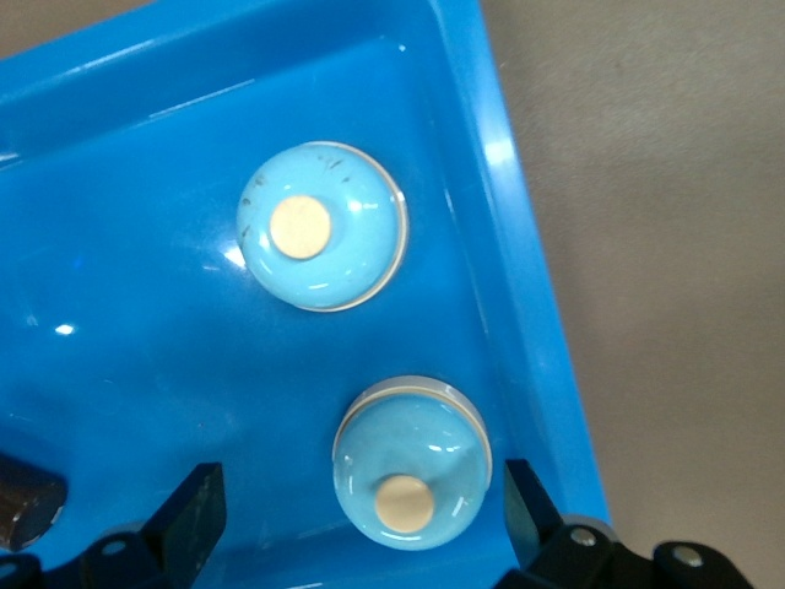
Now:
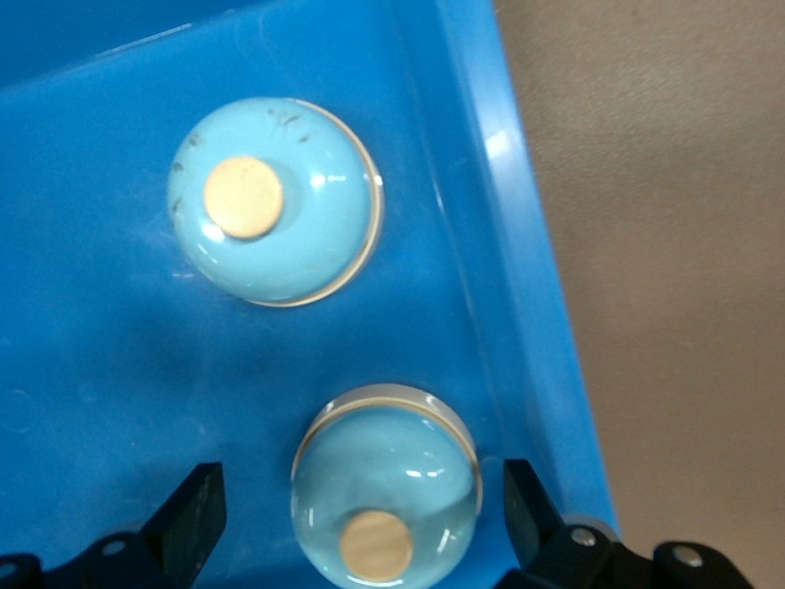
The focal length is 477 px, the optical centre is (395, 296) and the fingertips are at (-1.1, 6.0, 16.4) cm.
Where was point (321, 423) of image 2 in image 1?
[357, 408]
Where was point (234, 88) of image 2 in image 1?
[286, 132]
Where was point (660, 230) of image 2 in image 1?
[642, 245]
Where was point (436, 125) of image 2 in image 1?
[451, 159]
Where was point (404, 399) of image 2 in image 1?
[426, 388]
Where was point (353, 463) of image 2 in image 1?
[385, 439]
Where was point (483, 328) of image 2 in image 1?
[492, 329]
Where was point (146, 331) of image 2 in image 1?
[211, 332]
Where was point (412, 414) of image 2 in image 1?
[433, 399]
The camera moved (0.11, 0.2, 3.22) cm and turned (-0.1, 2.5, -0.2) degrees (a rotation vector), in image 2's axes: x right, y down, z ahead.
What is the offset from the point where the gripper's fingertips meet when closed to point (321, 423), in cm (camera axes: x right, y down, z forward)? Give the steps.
Same point in image 1: (357, 408)
Lens distortion: small
Corrected for the turn = (357, 408) rotated by (0.1, -2.5, 0.2) degrees = (336, 407)
Disparity in y = 407 - 423 = -16 px
Pixels from centre = 407 - 296 = 111 px
Depth = (focal length * move down - pixels from centre * move ahead) / disparity = (477 * 0.2 - 111 * 3.22) / (-16) = (95.4 - 357.42) / (-16) = -262.02 / (-16) = 16.4 cm
Right of the camera = (x - centre x) * depth / focal length = (321 - 395) * 16.4 / 477 = -2.5 cm
Down from the camera = (y - centre y) * depth / focal length = (423 - 296) * 16.4 / 477 = 4.4 cm
Offset = (right, down, depth) - fingertips = (-2.5, 4.4, 16.4) - (-1.1, 6.0, 16.4) = (-1.4, -1.6, 0.0) cm
Between the fingers? maybe
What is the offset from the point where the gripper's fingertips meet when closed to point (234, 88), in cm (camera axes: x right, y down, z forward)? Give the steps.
Same point in image 1: (286, 132)
Lens distortion: small
Corrected for the turn = (286, 132) rotated by (0.1, -2.5, 0.2) degrees = (264, 129)
Disparity in y = 129 - 88 = 41 px
Pixels from centre = 129 - 296 = -167 px
Depth = (focal length * move down - pixels from centre * move ahead) / disparity = (477 * 0.2 - (-167) * 3.22) / 41 = (95.4 - (-537.74)) / 41 = 633.14 / 41 = 15.4 cm
Right of the camera = (x - centre x) * depth / focal length = (234 - 395) * 15.4 / 477 = -5.2 cm
Down from the camera = (y - centre y) * depth / focal length = (88 - 296) * 15.4 / 477 = -6.7 cm
Offset = (right, down, depth) - fingertips = (-5.2, -6.7, 15.4) - (-1.1, 6.0, 16.4) = (-4.1, -12.7, -1.0) cm
Between the fingers? no
